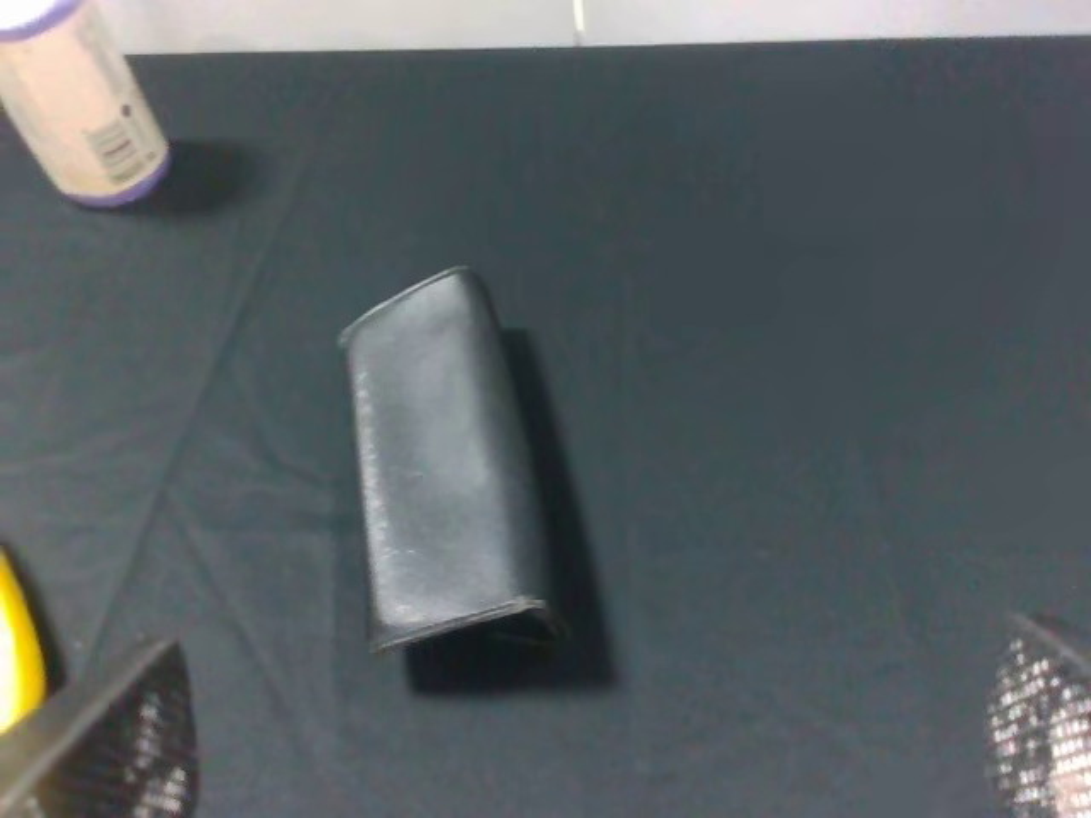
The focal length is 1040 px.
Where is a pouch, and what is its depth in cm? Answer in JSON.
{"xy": [447, 462], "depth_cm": 40.0}
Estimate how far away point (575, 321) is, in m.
0.490
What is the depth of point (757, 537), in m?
0.405
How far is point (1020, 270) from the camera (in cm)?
48.7
